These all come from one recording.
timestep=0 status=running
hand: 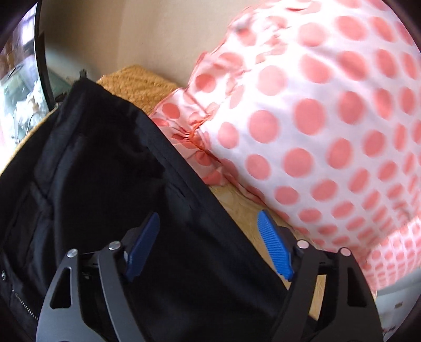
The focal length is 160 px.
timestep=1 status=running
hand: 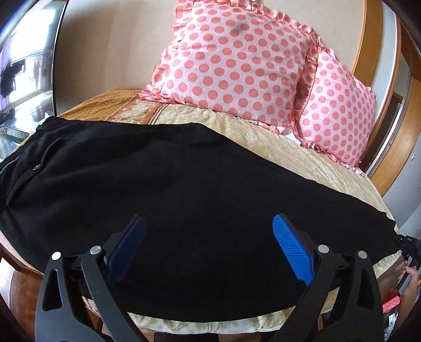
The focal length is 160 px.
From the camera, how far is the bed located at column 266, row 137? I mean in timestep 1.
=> 40.6 cm
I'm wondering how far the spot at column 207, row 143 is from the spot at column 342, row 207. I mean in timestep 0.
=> 17.6 cm
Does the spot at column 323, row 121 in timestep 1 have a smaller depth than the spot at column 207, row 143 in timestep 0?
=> No
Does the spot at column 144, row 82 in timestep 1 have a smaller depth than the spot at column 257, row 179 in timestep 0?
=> No
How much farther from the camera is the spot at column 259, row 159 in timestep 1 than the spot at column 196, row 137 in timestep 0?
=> 7.0 cm
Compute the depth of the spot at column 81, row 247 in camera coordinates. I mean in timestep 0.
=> 8.6 cm
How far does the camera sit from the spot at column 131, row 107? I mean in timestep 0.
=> 14.2 cm
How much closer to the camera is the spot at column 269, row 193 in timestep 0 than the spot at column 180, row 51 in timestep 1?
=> 21.7 cm
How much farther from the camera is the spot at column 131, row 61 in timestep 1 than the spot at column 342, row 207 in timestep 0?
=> 33.5 cm
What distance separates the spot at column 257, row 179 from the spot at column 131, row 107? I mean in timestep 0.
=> 15.0 cm
